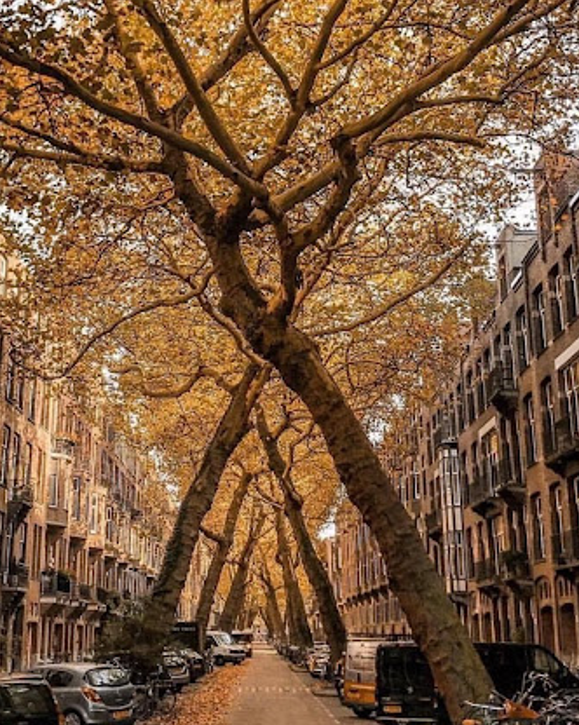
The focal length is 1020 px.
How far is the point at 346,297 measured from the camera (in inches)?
1242

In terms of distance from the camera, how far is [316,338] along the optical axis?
30421 millimetres

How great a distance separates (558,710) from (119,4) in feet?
37.6

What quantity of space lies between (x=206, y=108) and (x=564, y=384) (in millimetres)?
21803

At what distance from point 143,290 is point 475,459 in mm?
22730

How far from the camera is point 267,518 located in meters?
71.0

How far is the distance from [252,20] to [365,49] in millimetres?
5264

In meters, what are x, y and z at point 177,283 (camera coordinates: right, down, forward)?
(-2.99, -2.11, 27.05)

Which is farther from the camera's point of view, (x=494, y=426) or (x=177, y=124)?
(x=494, y=426)

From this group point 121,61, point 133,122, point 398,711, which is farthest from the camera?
point 398,711

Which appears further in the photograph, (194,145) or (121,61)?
(121,61)

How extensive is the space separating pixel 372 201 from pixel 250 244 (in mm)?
3900

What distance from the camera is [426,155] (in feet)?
64.1

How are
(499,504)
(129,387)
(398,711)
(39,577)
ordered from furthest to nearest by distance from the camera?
(39,577) > (499,504) > (129,387) > (398,711)

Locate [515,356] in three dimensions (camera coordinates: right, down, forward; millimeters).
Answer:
(8119, -231, 37101)

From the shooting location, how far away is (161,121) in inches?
594

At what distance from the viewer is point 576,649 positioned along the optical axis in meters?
30.5

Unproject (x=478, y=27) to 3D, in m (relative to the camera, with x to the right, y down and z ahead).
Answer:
(3.01, -5.33, 16.15)

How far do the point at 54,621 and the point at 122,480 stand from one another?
23271 millimetres

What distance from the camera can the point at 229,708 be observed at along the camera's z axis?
29058mm

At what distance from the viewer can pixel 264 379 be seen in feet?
86.8

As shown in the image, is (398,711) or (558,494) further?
(558,494)

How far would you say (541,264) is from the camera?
3348 centimetres
